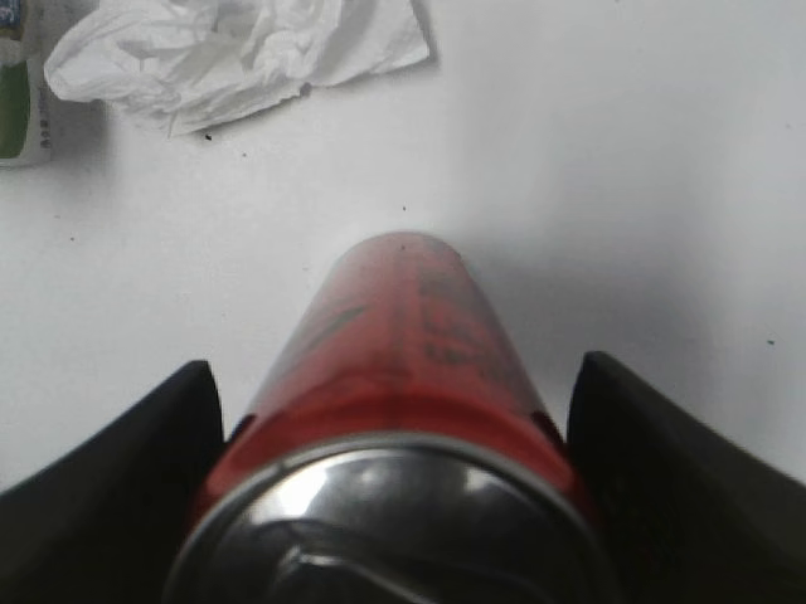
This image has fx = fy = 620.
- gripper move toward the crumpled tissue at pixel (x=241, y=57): Left by 1.7 in, up by 2.3 in and forward by 3.4 in
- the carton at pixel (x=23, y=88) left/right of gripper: Left
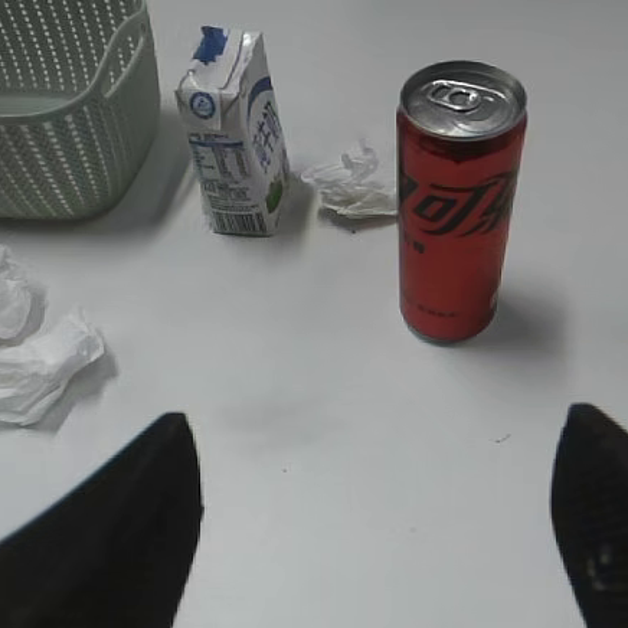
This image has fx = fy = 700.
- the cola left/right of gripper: Right
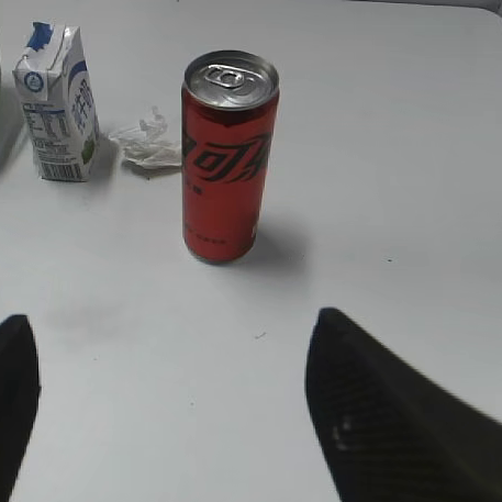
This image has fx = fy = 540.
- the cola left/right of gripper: Right
